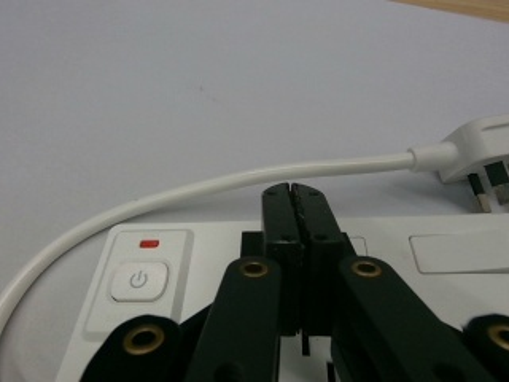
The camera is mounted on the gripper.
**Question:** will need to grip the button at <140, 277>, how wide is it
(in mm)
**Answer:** 13mm

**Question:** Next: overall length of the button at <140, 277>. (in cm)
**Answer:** 1.8cm

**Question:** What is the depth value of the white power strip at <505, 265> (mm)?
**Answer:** 104mm

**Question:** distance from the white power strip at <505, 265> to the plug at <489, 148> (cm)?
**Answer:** 4.6cm

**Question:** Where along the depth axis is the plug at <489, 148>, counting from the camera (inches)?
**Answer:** 5.0in

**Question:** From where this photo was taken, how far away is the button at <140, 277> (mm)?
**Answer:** 110mm

